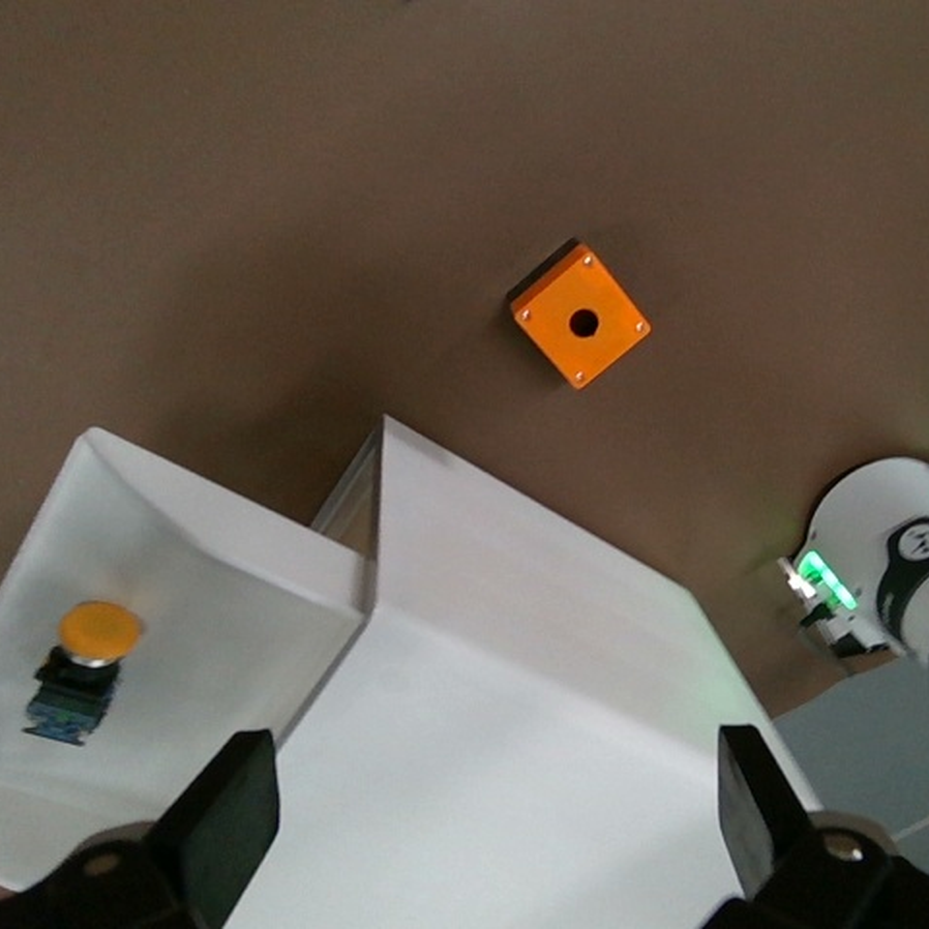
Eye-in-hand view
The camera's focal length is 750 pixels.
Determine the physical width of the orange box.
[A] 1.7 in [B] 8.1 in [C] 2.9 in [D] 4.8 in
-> [C] 2.9 in
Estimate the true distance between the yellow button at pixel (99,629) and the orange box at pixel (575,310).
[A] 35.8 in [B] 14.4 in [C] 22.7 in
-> [B] 14.4 in
